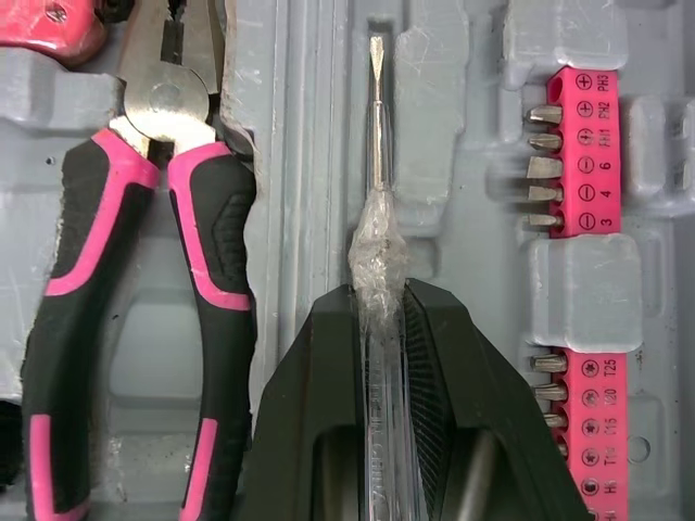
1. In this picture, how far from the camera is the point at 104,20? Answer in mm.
117mm.
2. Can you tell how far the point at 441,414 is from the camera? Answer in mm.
63mm.
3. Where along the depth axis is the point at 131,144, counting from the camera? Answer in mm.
108mm.
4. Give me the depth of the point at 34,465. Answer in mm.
98mm.
